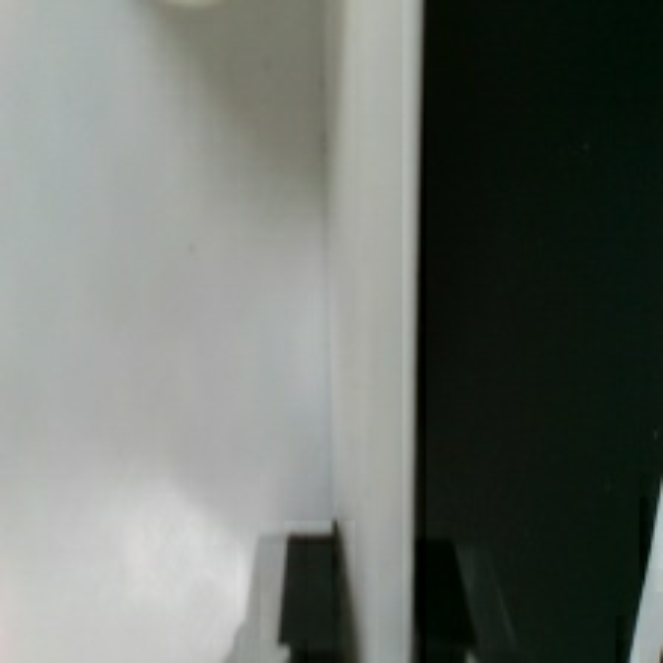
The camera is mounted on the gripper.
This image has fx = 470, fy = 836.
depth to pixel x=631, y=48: 97 mm.
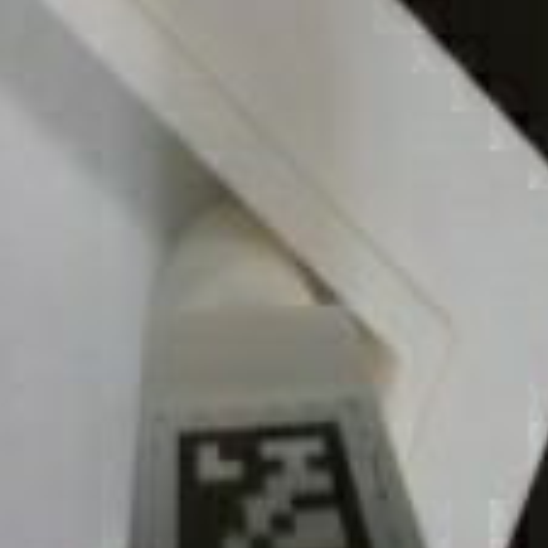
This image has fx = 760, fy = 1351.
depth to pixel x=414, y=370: 130 mm.
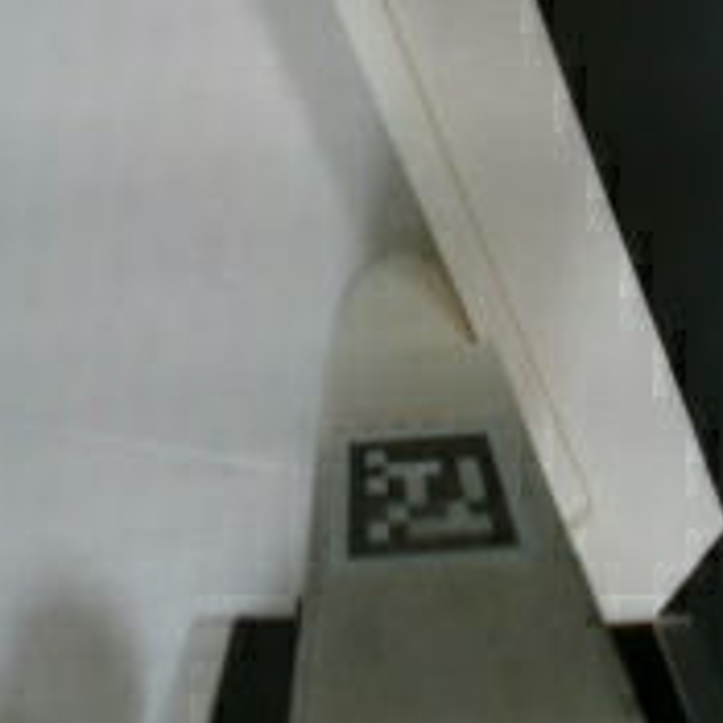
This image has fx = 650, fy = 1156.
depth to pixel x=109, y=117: 138 mm.
